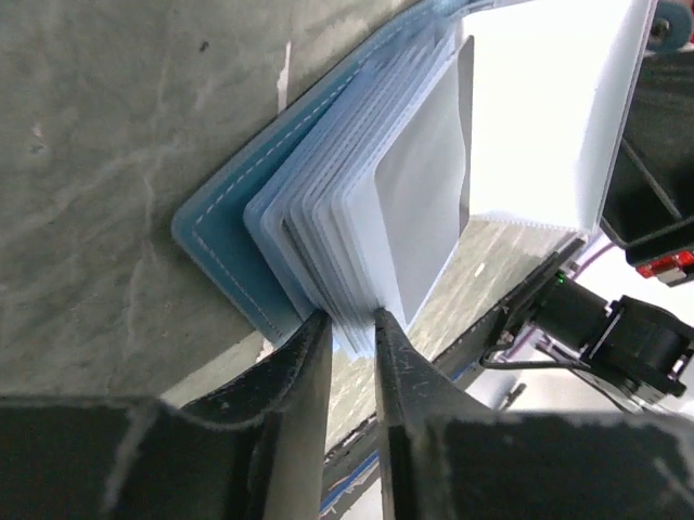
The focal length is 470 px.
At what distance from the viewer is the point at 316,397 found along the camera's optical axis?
0.10 meters

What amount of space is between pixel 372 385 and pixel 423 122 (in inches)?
6.86

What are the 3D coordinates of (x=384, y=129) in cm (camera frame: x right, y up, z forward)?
(0.9, 3.0, 10.9)

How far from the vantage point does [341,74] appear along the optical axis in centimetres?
11.4

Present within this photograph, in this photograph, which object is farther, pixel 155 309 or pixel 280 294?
pixel 280 294

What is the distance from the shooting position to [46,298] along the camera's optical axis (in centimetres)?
9.0

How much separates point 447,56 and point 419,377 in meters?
0.08

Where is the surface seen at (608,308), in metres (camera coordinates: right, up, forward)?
(0.262, -0.048, 0.451)

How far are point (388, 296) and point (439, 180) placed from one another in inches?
1.55

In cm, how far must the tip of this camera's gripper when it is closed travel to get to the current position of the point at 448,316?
16.4

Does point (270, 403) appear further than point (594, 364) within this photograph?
No

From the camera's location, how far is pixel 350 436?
0.917ft

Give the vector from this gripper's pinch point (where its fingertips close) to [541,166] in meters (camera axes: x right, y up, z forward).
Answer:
(0.064, 0.051, 0.007)

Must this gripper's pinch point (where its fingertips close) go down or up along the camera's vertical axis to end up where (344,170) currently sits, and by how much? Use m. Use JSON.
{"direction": "up", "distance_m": 0.038}

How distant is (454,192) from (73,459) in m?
0.14

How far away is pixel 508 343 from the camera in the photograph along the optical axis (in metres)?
0.44

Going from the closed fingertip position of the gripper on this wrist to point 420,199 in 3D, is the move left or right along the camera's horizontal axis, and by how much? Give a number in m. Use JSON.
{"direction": "right", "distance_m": 0.019}

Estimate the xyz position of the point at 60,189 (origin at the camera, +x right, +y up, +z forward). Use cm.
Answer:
(-4.8, 1.2, 8.2)

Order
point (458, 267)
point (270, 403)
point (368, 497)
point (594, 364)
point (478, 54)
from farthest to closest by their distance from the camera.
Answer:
point (594, 364) → point (368, 497) → point (458, 267) → point (478, 54) → point (270, 403)

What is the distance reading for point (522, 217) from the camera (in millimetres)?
174

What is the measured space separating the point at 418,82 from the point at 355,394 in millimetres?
174

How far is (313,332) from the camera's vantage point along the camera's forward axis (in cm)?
11.7

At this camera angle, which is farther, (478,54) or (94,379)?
(478,54)

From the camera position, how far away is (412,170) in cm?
12.5

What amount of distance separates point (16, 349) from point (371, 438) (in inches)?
10.11

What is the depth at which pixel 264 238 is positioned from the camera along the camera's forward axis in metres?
0.11

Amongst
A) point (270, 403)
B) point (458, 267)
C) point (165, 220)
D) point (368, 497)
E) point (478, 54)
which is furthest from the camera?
point (368, 497)
